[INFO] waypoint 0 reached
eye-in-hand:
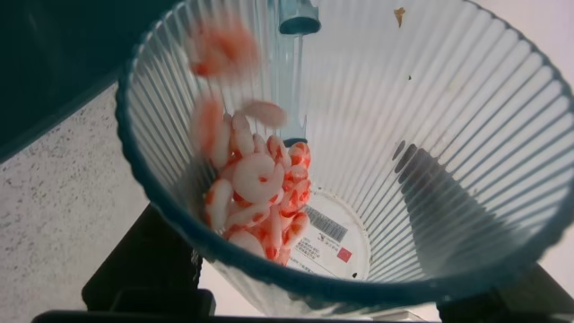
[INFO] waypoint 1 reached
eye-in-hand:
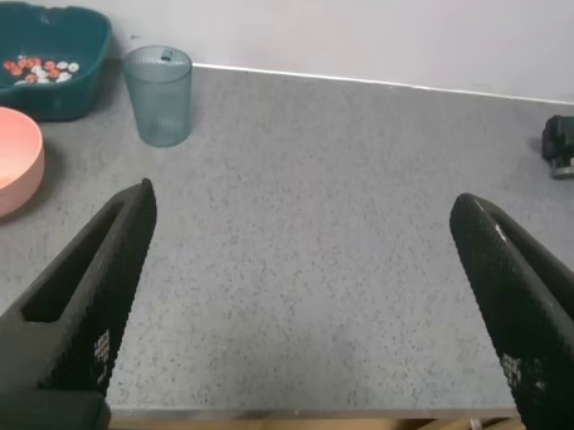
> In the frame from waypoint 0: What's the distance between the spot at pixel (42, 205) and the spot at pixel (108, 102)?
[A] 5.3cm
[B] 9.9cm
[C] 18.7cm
B
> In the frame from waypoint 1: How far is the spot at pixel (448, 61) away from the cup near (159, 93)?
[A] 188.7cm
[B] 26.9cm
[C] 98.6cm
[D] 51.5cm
D
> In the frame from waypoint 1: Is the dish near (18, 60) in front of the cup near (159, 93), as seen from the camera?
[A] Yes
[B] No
B
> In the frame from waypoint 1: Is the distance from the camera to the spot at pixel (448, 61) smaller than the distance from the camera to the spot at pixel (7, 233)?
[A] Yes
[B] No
B
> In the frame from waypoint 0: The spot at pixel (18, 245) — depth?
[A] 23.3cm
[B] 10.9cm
A
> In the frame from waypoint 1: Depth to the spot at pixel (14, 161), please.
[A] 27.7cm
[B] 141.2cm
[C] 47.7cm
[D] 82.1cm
C
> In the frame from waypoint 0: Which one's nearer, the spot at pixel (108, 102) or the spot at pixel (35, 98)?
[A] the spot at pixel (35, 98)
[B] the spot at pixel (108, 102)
A
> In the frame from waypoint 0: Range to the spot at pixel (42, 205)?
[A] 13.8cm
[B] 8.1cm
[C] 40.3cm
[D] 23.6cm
D
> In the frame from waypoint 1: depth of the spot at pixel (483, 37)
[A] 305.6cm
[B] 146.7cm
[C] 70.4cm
C
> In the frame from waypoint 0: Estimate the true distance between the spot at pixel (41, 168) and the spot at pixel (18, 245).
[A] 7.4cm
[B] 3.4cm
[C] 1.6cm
A
